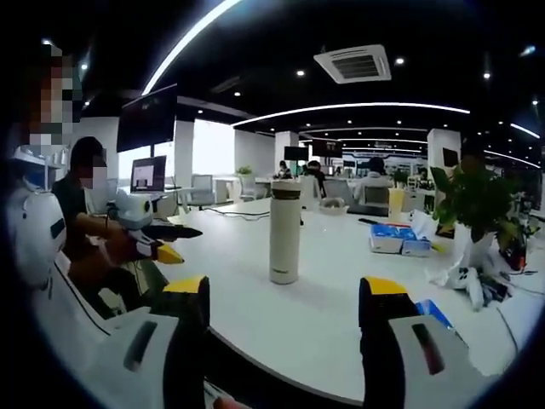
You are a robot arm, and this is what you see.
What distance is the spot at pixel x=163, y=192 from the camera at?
0.92 meters

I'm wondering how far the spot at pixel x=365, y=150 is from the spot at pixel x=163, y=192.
5.91 meters

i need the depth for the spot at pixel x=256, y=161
6.30 meters

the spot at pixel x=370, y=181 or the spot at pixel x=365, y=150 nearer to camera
the spot at pixel x=370, y=181

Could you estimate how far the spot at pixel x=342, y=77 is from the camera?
2.34 meters

